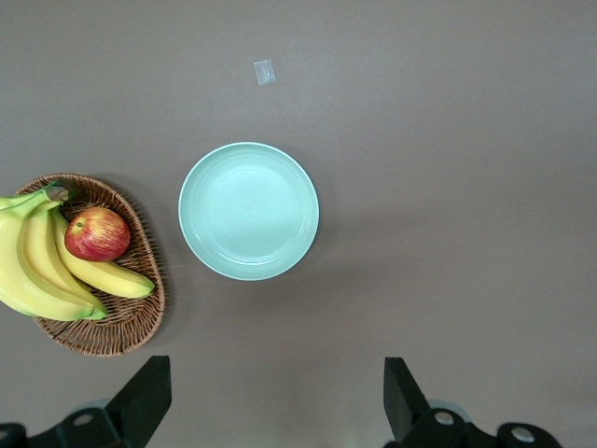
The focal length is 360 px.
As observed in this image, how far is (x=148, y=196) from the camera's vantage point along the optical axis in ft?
1.733

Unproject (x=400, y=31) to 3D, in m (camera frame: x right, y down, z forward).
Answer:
(0.133, -0.265, 0.483)

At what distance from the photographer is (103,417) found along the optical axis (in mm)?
105

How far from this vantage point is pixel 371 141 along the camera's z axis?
1.685 feet

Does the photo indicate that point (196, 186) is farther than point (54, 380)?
No

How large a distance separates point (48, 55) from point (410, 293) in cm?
62.0

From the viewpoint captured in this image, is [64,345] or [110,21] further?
[64,345]

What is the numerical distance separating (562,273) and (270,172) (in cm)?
47.3

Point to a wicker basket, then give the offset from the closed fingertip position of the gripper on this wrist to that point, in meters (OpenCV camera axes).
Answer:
(131, 322), offset (-0.251, 0.083, 0.387)

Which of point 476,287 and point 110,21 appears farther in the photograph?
point 476,287

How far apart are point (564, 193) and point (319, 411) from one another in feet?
1.686

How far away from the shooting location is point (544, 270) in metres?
0.555

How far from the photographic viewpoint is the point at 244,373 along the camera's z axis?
591 millimetres

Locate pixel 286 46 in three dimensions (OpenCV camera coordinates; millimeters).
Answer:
(-20, -246, 487)

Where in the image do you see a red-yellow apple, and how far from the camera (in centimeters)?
[97, 233], 46.2 centimeters

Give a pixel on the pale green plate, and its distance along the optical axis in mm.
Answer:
[248,210], 530 mm

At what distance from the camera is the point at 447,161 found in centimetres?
51.9

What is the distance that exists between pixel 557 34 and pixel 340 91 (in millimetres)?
300

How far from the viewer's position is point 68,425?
0.101m

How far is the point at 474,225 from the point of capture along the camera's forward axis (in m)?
0.539
